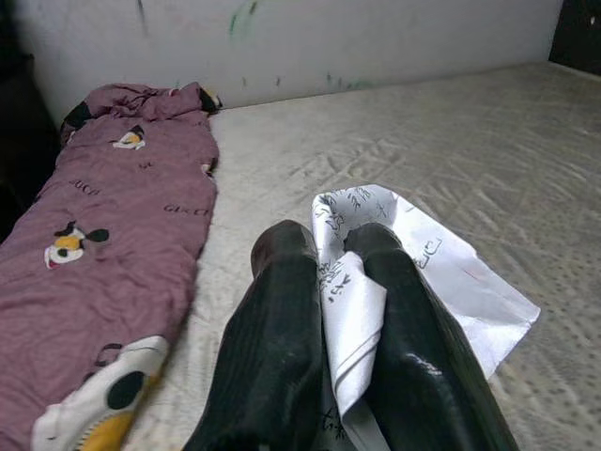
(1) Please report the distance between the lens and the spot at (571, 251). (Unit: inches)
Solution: around 25.1 in
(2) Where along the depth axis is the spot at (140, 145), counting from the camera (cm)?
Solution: around 108.7 cm
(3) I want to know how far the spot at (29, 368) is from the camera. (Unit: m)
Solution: around 0.529 m
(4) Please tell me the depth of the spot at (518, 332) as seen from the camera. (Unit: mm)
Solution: around 98 mm
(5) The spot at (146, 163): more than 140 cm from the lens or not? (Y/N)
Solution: N
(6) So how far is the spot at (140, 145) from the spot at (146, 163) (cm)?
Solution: around 12.0 cm
